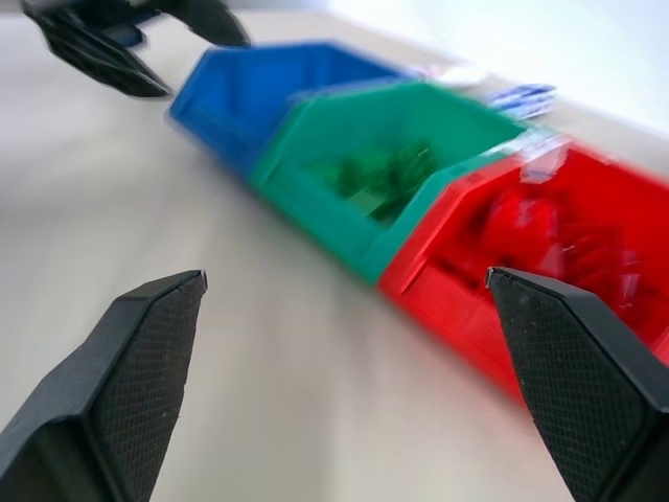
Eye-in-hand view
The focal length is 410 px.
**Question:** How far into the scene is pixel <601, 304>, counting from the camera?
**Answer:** 7.3 centimetres

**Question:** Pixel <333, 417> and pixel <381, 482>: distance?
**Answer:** 3.4 centimetres

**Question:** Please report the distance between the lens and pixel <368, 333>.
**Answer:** 22.5 centimetres

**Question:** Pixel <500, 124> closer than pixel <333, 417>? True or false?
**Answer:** False

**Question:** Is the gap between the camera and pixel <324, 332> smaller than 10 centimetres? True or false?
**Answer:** False

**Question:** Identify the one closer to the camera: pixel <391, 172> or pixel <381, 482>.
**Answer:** Pixel <381, 482>

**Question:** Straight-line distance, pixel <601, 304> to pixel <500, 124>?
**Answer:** 26.3 centimetres

